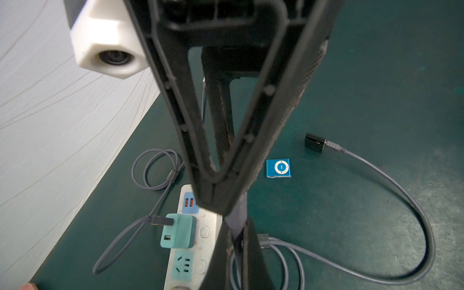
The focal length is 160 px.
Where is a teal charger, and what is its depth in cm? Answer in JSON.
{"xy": [177, 236], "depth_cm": 22.1}
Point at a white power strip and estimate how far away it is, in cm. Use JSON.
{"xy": [189, 261], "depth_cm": 24.1}
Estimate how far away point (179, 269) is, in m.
0.241
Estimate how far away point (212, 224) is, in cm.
25.4
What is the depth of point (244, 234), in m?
0.082
